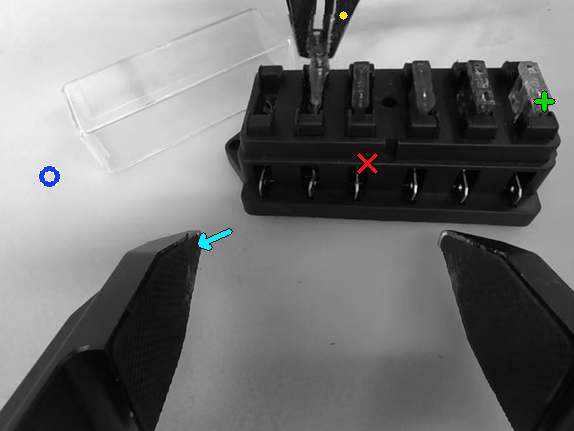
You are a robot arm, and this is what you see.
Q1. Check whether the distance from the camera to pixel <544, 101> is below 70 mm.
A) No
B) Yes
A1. A

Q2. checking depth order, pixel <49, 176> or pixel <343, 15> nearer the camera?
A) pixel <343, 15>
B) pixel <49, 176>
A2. A

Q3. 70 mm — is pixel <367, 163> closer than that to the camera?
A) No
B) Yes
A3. A

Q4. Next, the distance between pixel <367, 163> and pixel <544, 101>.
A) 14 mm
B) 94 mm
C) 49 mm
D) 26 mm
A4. C

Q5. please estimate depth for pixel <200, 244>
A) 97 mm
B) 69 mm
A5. A

